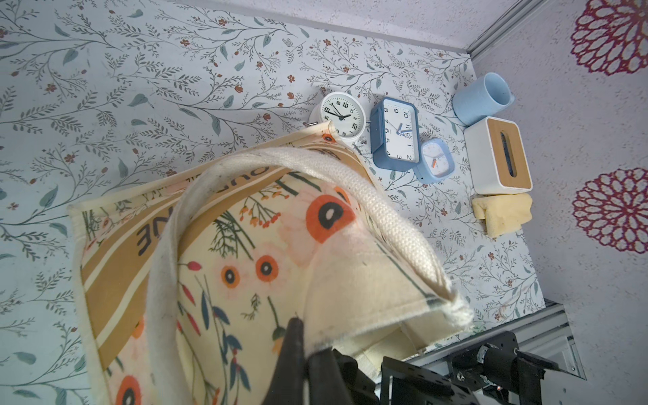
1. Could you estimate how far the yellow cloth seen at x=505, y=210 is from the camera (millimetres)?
571 millimetres.
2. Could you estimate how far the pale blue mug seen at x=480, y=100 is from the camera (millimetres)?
558 millimetres.
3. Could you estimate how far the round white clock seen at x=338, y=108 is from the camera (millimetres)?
444 millimetres.
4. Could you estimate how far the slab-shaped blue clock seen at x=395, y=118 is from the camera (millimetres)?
497 millimetres.
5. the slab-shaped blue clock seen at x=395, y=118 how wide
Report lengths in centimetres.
10.8 centimetres.
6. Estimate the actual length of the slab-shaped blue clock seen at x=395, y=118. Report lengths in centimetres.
15.2 centimetres.
